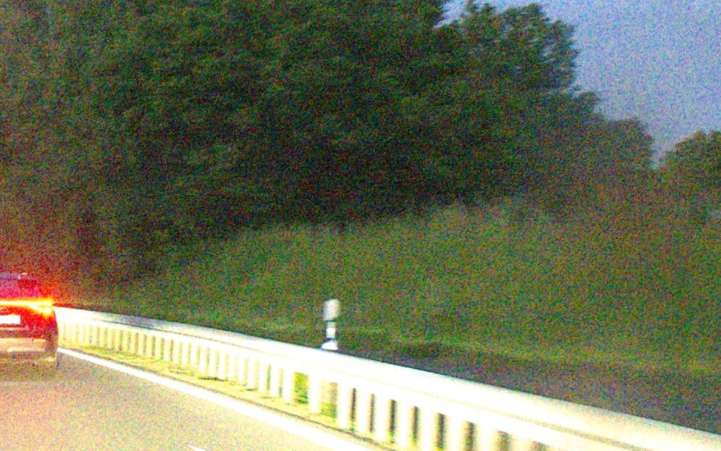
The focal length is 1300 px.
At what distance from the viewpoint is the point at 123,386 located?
18.9m

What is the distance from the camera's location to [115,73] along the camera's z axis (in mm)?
35280

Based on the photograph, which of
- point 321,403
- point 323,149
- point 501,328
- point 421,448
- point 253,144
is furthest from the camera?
point 323,149

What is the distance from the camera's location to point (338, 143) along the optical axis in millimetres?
31627

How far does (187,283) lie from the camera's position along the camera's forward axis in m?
31.4

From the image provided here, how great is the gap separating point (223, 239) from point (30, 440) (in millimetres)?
22599

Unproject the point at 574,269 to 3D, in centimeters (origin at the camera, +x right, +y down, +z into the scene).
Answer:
(253, 51, 1588)

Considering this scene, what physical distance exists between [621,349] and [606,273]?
351cm

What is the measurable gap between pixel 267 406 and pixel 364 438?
3336 millimetres

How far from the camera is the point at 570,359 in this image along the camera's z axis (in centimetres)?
1240

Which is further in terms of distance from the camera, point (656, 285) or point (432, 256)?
point (432, 256)

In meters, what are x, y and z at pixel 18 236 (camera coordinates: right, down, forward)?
(-13.36, 0.36, 49.76)

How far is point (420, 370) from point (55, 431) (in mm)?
3926

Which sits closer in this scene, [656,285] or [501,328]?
[656,285]

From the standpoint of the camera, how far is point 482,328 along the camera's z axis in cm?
1460

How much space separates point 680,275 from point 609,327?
4.75 feet

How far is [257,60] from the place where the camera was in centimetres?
3337

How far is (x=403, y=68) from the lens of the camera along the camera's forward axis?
33.6 meters

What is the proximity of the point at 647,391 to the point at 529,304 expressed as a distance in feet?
13.0

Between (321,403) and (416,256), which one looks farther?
(416,256)

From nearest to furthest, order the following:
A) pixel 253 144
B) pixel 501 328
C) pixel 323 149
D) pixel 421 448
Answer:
pixel 421 448, pixel 501 328, pixel 253 144, pixel 323 149

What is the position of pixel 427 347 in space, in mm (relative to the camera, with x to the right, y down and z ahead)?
(796, 1387, 15636)

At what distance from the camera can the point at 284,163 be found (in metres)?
35.2
